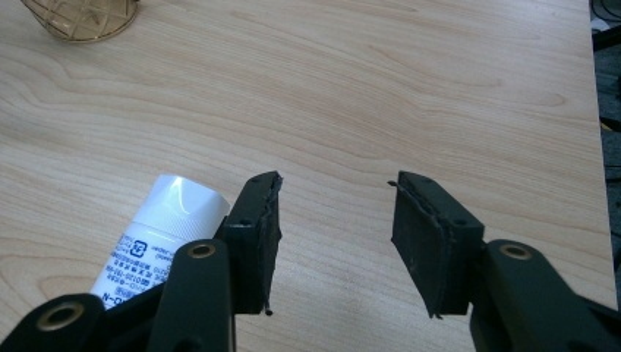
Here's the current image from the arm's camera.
Operator: Measure the amber cup @ (81, 18) to the toothpaste tube @ (158, 238), straight line. Use a full sentence.
Robot: The toothpaste tube @ (158, 238) lies at a distance from the amber cup @ (81, 18) of about 20.1 cm.
Operator: Measure the spot at pixel (478, 298) to the spot at pixel (284, 79), straight line. Use a full sentence.
Robot: The spot at pixel (284, 79) lies at a distance from the spot at pixel (478, 298) of about 18.7 cm.
Operator: Measure the spot at pixel (337, 57) to the spot at pixel (100, 57), straight line. Use a full sentence.
Robot: The spot at pixel (100, 57) lies at a distance from the spot at pixel (337, 57) of about 17.4 cm.
Operator: Measure the spot at pixel (506, 96) to the spot at pixel (189, 226), straight line. Use a full sentence.
Robot: The spot at pixel (189, 226) lies at a distance from the spot at pixel (506, 96) of about 21.7 cm.
Operator: From this vantage point, how far off is the amber cup @ (81, 18)? Use a full sentence.
Robot: The amber cup @ (81, 18) lies at roughly 22.8 cm from the camera.
Operator: nearer the camera? the spot at pixel (585, 169) or the toothpaste tube @ (158, 238)
Use a full sentence.
Robot: Between the spot at pixel (585, 169) and the toothpaste tube @ (158, 238), the one that comes first in depth is the toothpaste tube @ (158, 238).
Operator: The spot at pixel (284, 79) is how far from the camera? Use a full sentence.
Robot: The spot at pixel (284, 79) lies at roughly 22.3 cm from the camera.
Operator: What's the camera depth reading for the spot at pixel (337, 57)? Use a full sentence.
Robot: Relative to the camera, the spot at pixel (337, 57) sits at a depth of 23.4 cm.
